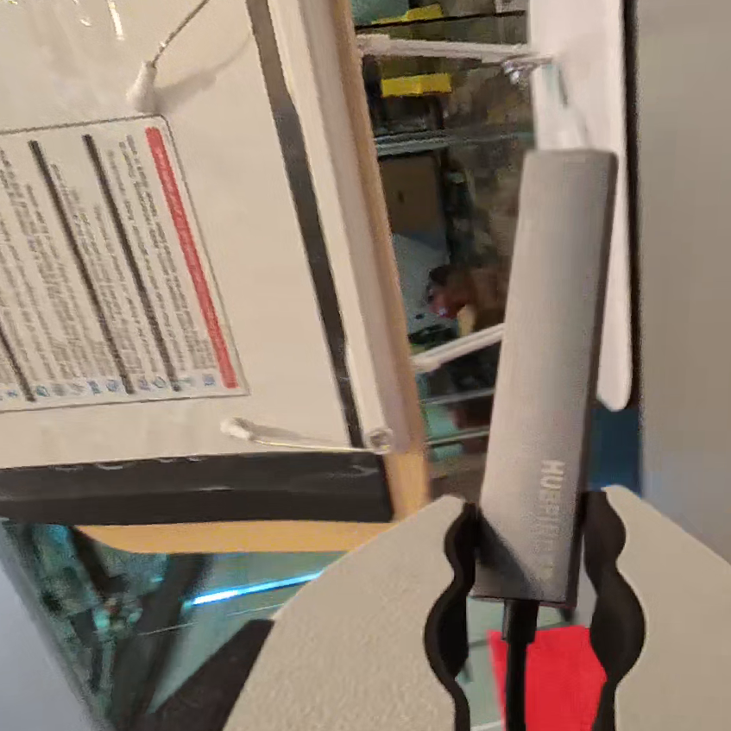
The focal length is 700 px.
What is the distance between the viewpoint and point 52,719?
306.3 cm

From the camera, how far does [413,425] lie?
1.238ft

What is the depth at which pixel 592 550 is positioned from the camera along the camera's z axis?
0.359 ft

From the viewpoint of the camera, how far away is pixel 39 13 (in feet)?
1.240

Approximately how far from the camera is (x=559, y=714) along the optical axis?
11.92 inches

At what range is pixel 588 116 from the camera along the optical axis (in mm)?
391

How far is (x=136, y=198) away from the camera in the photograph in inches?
15.29

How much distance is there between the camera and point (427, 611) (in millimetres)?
91
